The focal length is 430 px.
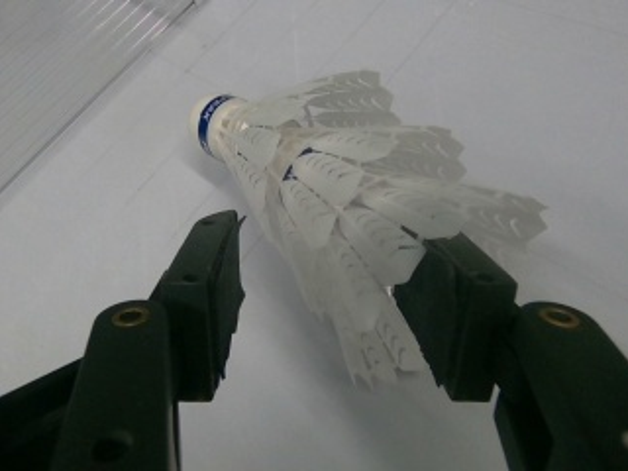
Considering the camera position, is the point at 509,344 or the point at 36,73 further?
the point at 36,73

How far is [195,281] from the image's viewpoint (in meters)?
0.073

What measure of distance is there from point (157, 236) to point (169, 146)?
45 mm

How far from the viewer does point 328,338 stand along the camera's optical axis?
0.475ft

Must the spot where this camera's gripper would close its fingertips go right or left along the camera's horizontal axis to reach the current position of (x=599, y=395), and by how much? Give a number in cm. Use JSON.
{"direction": "right", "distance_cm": 3.5}

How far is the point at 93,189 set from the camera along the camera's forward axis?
0.186 m

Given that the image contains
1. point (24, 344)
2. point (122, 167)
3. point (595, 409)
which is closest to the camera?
point (595, 409)

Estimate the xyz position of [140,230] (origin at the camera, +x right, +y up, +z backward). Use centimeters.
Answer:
(-7.3, 0.2, -17.4)

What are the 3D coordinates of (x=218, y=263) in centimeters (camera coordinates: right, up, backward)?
(-1.8, -0.6, -8.2)

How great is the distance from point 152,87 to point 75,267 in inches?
3.78

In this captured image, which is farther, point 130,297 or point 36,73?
point 36,73

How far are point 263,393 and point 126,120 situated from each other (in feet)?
0.471

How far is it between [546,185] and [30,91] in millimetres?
250

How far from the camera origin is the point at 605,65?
0.173 metres

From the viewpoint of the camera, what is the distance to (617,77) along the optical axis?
170 millimetres

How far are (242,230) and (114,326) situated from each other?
0.102m

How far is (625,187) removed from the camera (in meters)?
0.152

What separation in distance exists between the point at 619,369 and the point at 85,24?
11.05 inches

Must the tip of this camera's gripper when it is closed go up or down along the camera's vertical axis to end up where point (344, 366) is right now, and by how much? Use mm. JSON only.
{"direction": "down", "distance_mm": 36}

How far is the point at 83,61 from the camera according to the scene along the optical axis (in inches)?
8.68

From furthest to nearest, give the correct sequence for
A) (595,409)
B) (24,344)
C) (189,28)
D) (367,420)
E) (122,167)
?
(189,28) > (122,167) > (24,344) > (367,420) > (595,409)

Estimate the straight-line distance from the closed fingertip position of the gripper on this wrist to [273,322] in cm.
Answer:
4.7

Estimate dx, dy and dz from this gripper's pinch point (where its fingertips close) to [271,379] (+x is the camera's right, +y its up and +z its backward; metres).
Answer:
(-0.016, -0.042, -0.029)

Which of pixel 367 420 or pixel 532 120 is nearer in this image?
pixel 367 420

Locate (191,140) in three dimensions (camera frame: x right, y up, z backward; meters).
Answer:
(-0.055, 0.043, -0.189)

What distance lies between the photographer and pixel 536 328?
0.068m

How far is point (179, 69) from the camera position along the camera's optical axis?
209 millimetres
